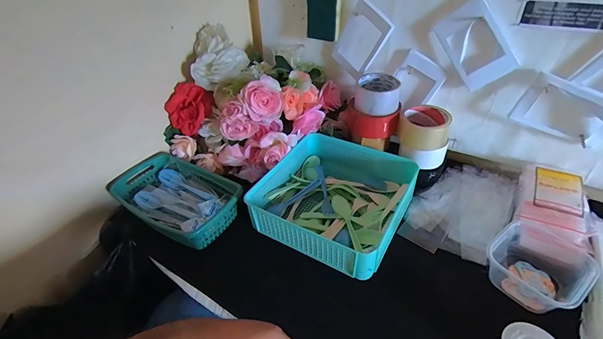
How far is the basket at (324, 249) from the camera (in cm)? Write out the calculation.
Endpoints: (246, 192), (383, 259)
Actual size: about 29.5 cm
Size in pixels = sqrt((383 - 246)^2 + (259 - 192)^2) = 153 px
Focal length: about 320 px
Depth = focal length * actual size / size in pixels = 320 * 29.5 / 153 = 61.7 cm
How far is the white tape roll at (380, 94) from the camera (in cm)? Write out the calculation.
Endpoints: (354, 95), (399, 94)
Actual size: about 9.1 cm
Size in pixels = sqrt((399 - 354)^2 + (95 - 94)^2) = 45 px
Depth = focal length * actual size / size in pixels = 320 * 9.1 / 45 = 64.7 cm
